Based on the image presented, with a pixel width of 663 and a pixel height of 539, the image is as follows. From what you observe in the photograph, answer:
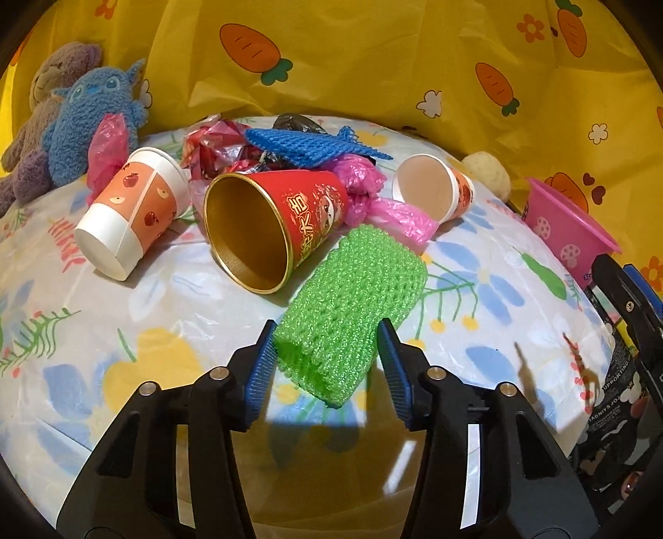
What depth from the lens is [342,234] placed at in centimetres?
20.6

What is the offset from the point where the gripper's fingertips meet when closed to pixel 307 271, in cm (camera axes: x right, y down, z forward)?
(-1.4, -3.0, 4.3)

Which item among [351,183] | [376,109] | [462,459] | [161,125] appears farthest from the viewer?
[376,109]

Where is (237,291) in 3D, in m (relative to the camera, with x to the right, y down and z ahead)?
(-0.057, 0.017, 0.151)

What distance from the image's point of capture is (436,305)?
0.554 ft

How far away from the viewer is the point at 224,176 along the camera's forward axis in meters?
0.122

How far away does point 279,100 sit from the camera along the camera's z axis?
40.7 cm

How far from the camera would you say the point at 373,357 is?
115 millimetres

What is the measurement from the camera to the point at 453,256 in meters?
0.217

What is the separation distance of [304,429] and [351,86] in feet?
1.617

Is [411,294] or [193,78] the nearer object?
[411,294]

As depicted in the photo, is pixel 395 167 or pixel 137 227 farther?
pixel 395 167

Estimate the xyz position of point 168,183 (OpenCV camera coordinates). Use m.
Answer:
(-0.113, -0.057, 0.146)

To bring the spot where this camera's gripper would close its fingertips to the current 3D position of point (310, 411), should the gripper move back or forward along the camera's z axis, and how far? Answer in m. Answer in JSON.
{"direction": "back", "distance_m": 0.025}

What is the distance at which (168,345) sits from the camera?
4.49 inches

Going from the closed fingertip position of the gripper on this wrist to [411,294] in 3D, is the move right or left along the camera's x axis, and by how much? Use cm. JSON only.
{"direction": "right", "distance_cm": 4.9}

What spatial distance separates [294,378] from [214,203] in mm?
113

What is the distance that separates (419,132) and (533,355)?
19.67 inches

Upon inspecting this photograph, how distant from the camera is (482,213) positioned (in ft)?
0.994

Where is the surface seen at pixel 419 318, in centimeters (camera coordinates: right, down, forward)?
(6.1, 3.6, 15.8)

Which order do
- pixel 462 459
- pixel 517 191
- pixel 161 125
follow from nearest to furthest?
pixel 462 459
pixel 161 125
pixel 517 191

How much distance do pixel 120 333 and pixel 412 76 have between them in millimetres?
518

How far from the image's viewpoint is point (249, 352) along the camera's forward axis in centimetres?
9.0

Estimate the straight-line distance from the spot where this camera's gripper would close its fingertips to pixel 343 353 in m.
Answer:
0.023

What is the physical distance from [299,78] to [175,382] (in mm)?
493

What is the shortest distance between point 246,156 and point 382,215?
15.1 cm

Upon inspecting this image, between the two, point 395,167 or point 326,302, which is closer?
point 326,302
